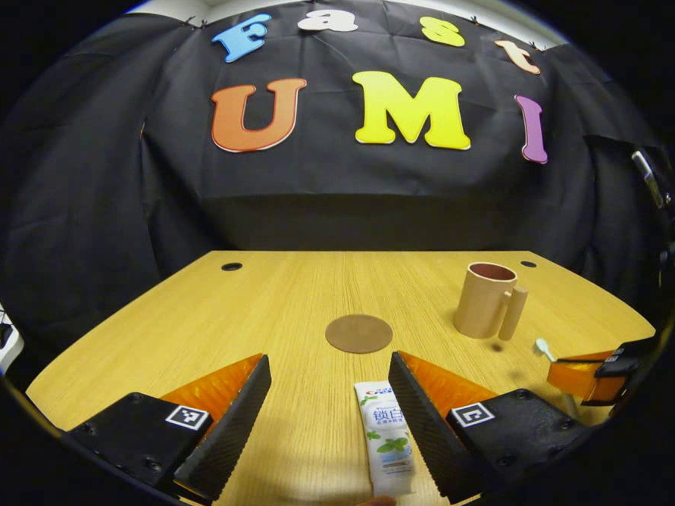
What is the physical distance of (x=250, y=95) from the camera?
527mm

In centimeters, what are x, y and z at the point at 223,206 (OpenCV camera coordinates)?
(-30.9, -14.7, 60.2)

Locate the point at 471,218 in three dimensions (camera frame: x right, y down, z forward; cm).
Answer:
(39.2, -11.7, 62.8)

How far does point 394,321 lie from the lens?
321 millimetres

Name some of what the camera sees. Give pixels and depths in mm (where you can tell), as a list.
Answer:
- white toothpaste tube (385, 435): 133 mm
- round brown coaster (357, 333): 293 mm
- mouse (1, 333)
- wooden desktop (274, 299): 384 mm
- upright beige cup (486, 300): 254 mm

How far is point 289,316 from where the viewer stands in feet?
1.091

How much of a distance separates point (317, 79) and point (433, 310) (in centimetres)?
72.1

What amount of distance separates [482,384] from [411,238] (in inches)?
19.77

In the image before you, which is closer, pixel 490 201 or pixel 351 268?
pixel 351 268

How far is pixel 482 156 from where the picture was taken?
0.575 meters

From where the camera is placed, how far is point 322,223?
24.77 inches

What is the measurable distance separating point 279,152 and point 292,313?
1.540 feet

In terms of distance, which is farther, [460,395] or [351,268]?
[351,268]

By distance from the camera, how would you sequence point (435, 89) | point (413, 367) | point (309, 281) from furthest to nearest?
point (435, 89), point (309, 281), point (413, 367)

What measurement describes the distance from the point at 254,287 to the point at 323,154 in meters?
0.410

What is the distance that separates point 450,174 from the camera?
0.591 metres

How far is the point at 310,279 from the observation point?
46.7cm

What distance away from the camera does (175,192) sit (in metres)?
0.582
